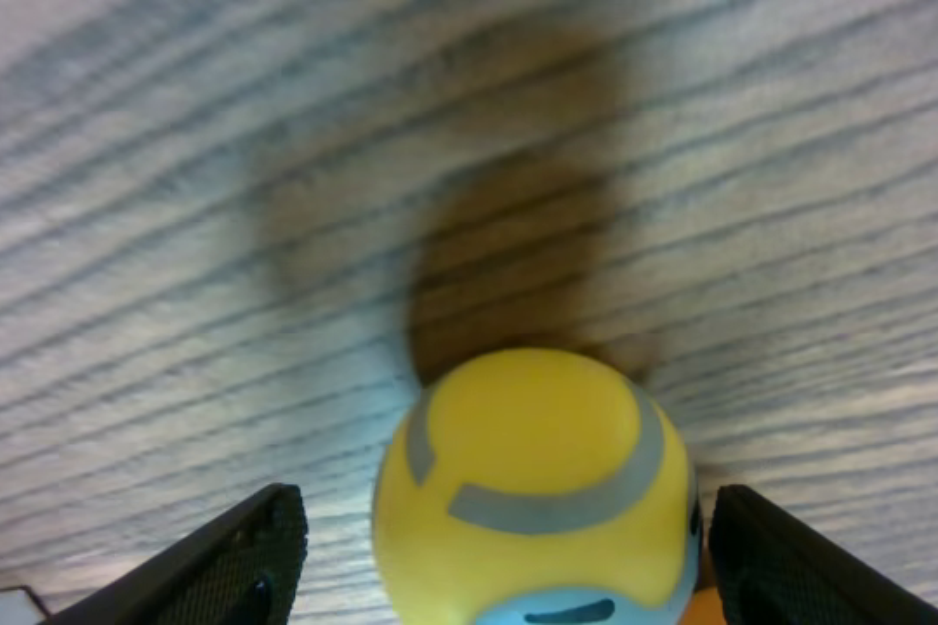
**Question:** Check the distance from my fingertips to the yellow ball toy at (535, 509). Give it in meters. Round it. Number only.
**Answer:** 0.02

